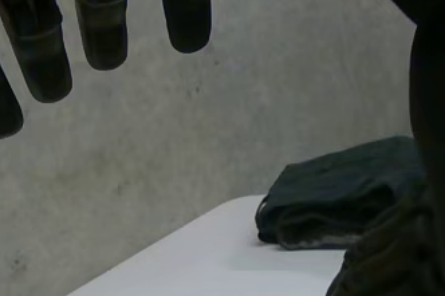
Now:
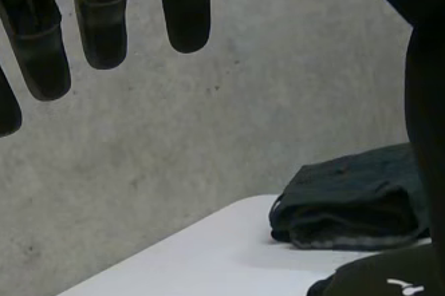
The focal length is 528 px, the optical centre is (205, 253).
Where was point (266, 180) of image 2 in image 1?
[250, 181]
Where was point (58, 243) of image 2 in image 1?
[44, 254]
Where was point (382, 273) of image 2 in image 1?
moved
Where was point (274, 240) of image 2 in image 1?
[261, 242]
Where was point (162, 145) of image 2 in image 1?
[145, 150]
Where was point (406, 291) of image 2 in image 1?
moved
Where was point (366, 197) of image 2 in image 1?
[351, 195]
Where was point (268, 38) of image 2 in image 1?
[247, 37]
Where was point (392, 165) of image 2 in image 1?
[375, 161]
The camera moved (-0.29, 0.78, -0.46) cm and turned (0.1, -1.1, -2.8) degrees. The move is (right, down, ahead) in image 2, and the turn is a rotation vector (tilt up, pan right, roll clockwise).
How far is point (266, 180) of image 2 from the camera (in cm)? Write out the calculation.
In image 1: (250, 181)
Lens distortion: small
Corrected for the turn = (250, 181) rotated by (-0.1, 1.1, 2.8) degrees = (264, 184)
Disparity in y = 184 - 180 = 4 px, too small to triangulate
Depth by eye ≈ 105.8 cm
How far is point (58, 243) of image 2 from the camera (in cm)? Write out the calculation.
In image 1: (44, 254)
Lens distortion: small
Corrected for the turn = (44, 254) rotated by (-0.1, 1.1, 2.8) degrees = (55, 247)
Disparity in y = 247 - 243 = 4 px, too small to triangulate
Depth by eye ≈ 76.0 cm
